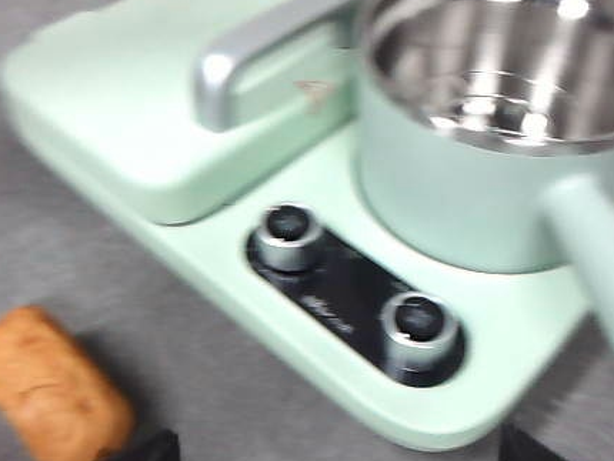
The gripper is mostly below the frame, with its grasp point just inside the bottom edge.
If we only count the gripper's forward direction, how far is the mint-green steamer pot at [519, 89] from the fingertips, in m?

Something like 0.295 m.

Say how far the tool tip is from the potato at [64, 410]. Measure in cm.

Estimated at 21.9 cm.

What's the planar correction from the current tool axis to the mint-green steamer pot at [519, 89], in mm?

Move the gripper 106 mm right and 47 mm up.

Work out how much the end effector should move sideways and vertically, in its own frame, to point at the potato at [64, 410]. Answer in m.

Aligning the claw with the potato at [64, 410] in gripper coordinates takes 0.127 m left and 0.086 m down.

